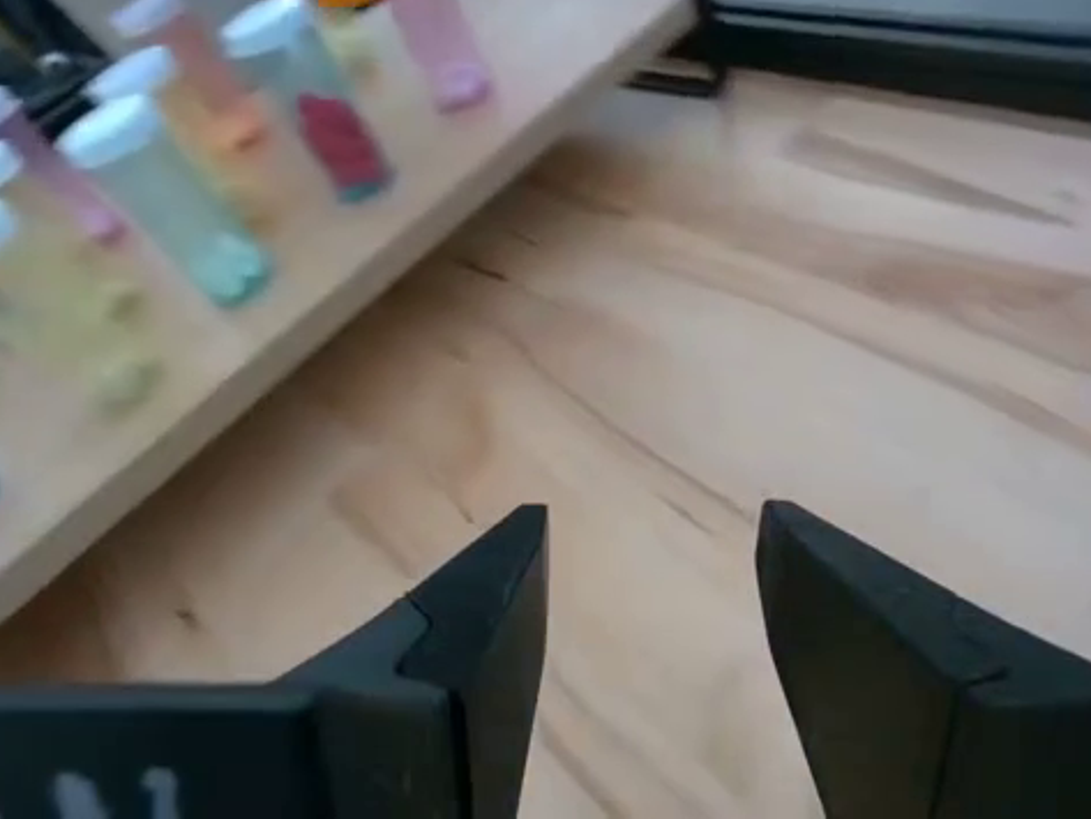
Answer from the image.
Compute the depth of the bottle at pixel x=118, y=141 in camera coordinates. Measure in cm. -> 20.5 cm
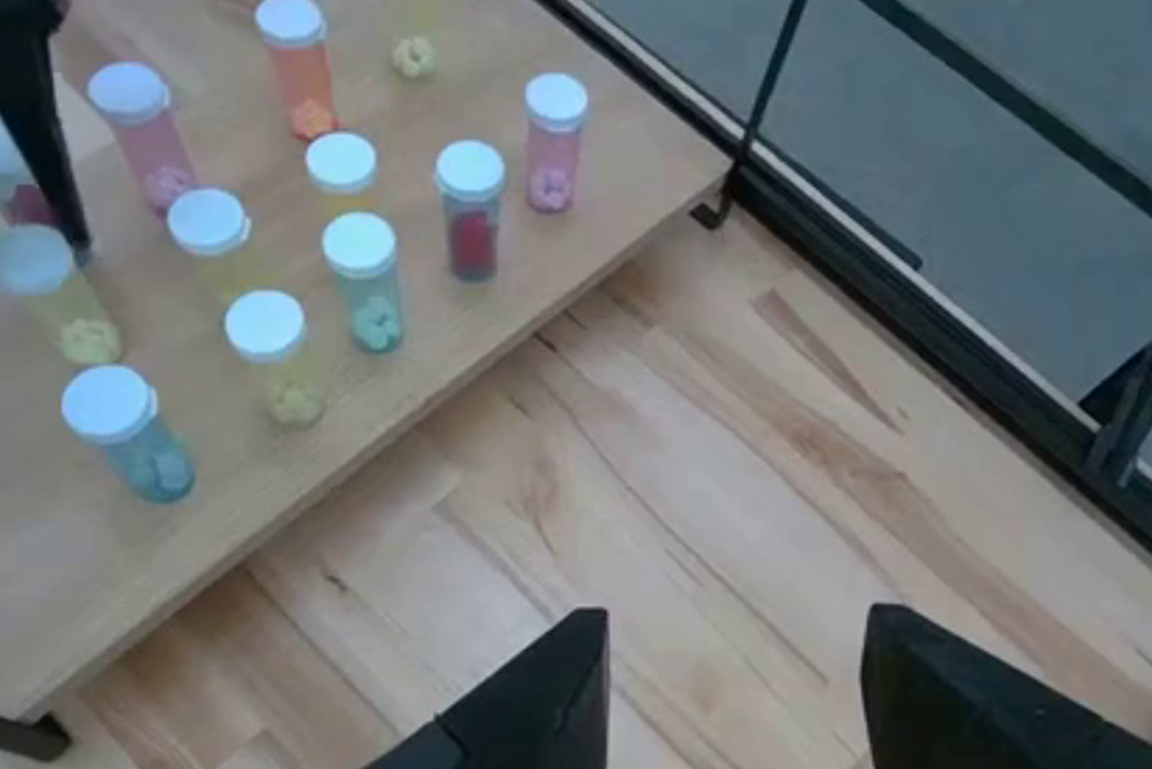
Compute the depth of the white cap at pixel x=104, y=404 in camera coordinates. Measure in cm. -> 29.6 cm
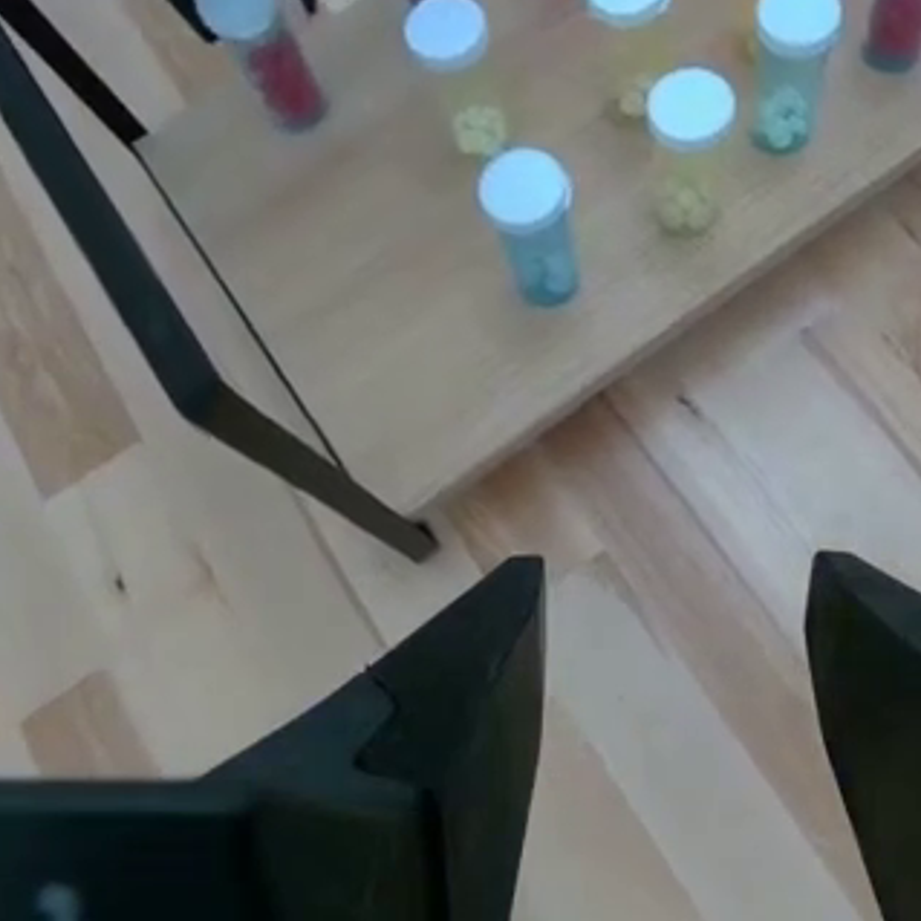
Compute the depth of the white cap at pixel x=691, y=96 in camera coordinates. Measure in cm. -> 28.9 cm
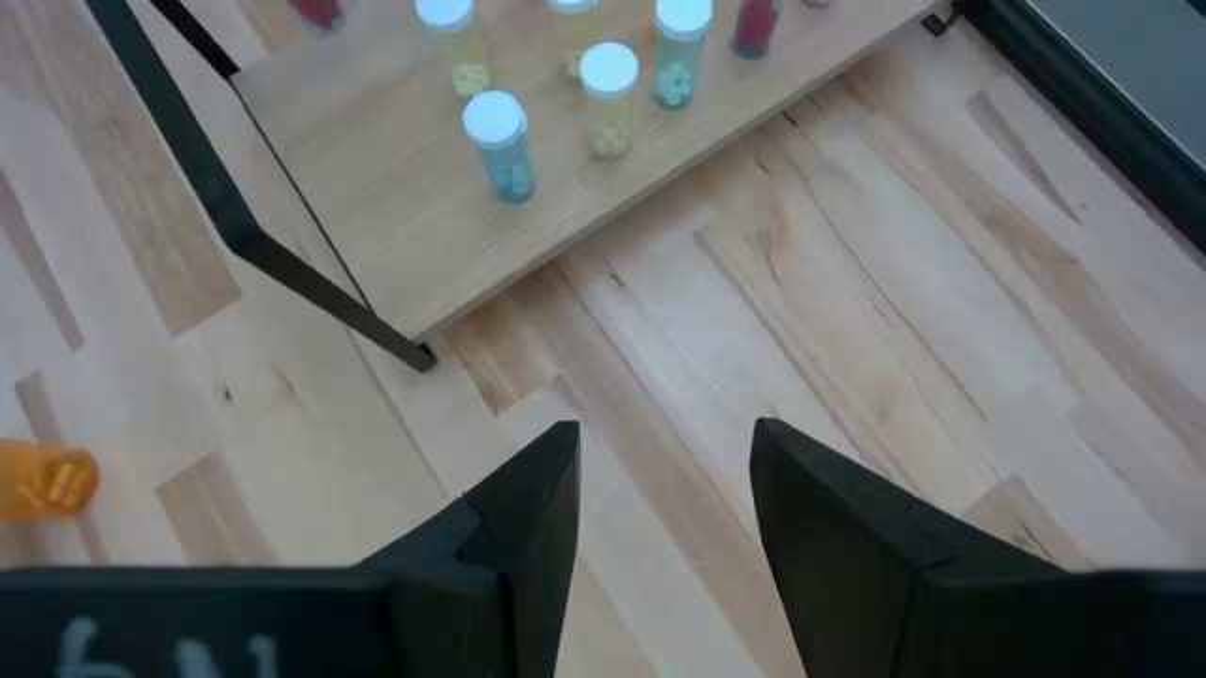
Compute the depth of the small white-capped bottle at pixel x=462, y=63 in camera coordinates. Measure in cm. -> 31.8 cm
